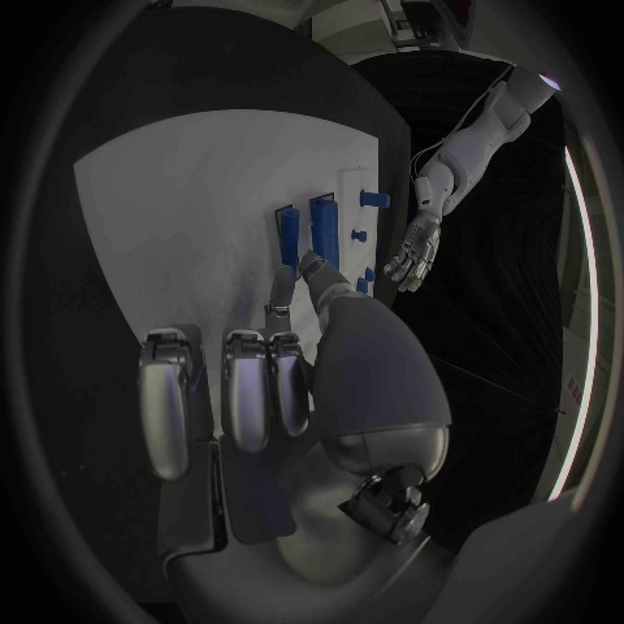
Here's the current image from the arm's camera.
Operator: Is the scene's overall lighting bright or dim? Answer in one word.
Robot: Dim
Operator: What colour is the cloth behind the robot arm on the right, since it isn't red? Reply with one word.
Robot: Black
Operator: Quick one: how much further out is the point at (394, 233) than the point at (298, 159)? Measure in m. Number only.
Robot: 0.32
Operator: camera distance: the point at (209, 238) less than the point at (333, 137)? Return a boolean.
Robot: True
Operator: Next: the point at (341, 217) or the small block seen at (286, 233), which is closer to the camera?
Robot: small block seen at (286, 233)
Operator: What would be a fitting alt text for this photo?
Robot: A robotic hand reaches toward blue objects on a pale board, with another robot arm off to the side.
